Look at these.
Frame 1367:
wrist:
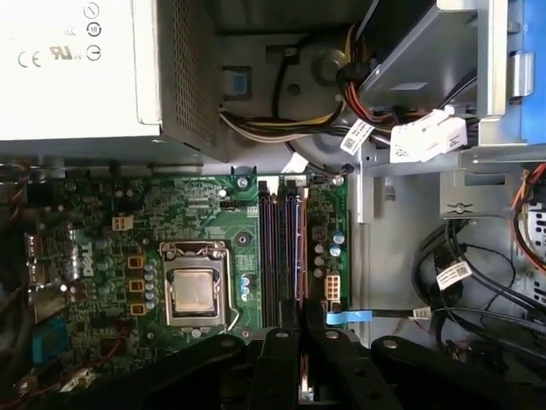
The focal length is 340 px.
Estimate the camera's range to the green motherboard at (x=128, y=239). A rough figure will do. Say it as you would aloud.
twenty-six centimetres
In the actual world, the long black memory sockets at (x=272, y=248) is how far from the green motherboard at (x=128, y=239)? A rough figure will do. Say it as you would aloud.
eleven centimetres
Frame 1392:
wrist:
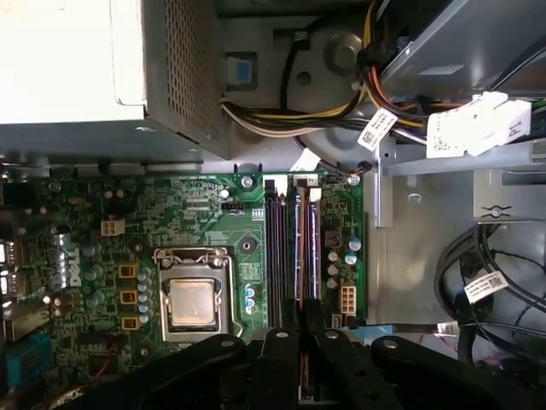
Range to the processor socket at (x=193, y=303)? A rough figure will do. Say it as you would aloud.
twenty-three centimetres
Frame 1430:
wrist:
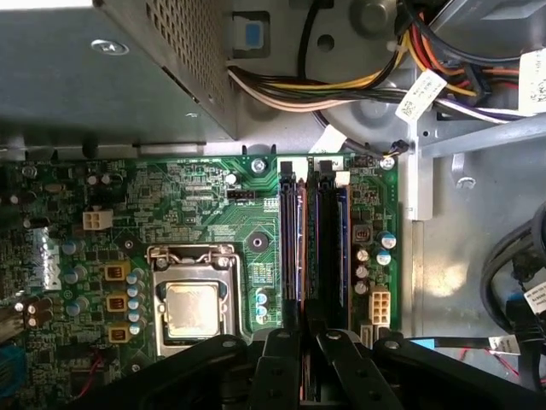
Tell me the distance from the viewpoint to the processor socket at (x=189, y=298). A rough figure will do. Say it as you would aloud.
nineteen centimetres
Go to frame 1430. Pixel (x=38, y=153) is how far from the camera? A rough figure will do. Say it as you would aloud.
twenty centimetres
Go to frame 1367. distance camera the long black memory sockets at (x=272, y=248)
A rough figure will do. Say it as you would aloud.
twenty-five centimetres
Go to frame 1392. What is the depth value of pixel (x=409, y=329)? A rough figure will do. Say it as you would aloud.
twenty-three centimetres
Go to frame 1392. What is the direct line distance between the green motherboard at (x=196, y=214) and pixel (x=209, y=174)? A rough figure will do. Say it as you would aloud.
three centimetres
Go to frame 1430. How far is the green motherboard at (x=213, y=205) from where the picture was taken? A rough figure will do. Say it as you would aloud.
nineteen centimetres
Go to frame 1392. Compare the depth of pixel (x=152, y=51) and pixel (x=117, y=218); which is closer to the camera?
pixel (x=152, y=51)
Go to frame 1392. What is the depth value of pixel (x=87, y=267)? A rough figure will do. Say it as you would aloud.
twenty-three centimetres
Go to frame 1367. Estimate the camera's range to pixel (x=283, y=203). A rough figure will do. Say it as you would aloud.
twenty-five centimetres
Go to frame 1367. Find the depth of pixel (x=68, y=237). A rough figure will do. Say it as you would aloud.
twenty-six centimetres
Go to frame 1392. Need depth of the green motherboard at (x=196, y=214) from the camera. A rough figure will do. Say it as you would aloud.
twenty-three centimetres
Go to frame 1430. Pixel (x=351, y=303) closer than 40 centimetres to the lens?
yes
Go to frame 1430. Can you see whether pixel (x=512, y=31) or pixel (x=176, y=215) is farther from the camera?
pixel (x=176, y=215)
